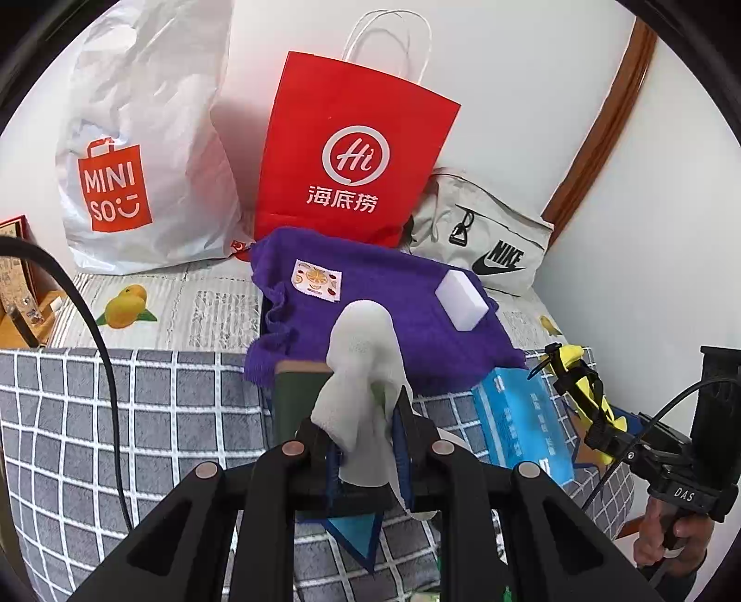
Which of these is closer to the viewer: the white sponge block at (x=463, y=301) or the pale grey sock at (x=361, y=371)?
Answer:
Closer: the pale grey sock
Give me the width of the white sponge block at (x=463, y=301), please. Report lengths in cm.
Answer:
Approximately 5.6 cm.
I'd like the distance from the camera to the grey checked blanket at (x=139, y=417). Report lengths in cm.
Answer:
Estimated at 17.7 cm.
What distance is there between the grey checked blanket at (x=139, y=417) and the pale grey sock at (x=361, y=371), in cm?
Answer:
Best guess: 22.0 cm.
